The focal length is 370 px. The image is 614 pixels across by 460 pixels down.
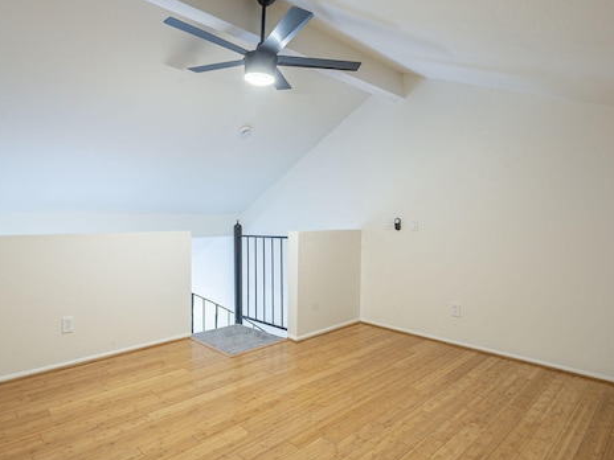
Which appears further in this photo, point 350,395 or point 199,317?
point 199,317

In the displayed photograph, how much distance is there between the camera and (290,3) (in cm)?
244

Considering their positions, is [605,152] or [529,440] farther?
[605,152]

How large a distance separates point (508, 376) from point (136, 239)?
333 cm

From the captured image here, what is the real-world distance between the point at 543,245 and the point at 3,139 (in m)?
4.63

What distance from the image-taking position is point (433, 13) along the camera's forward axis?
6.19 feet

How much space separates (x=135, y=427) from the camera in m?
2.17

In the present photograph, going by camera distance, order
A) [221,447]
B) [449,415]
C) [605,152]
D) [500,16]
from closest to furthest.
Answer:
1. [500,16]
2. [221,447]
3. [449,415]
4. [605,152]

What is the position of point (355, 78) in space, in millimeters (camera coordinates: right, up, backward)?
(424, 1392, -3458)

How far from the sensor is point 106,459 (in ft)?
6.17

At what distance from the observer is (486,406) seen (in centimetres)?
272

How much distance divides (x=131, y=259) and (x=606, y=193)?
3904mm

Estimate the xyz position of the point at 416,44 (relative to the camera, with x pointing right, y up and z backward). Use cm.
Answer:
(73, 128, -262)

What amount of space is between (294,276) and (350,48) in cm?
218

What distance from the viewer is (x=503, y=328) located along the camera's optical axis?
3.66 m

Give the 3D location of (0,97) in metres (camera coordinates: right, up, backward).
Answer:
(-2.25, 0.97, -2.48)

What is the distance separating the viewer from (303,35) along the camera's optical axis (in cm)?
279

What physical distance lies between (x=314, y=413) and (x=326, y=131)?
3372 mm

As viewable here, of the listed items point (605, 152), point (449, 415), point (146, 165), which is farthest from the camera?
point (146, 165)

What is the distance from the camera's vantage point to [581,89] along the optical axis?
8.96 feet

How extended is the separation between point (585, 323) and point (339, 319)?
2133 millimetres

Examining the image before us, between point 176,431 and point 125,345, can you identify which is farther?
point 125,345

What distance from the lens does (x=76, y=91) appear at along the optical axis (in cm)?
270
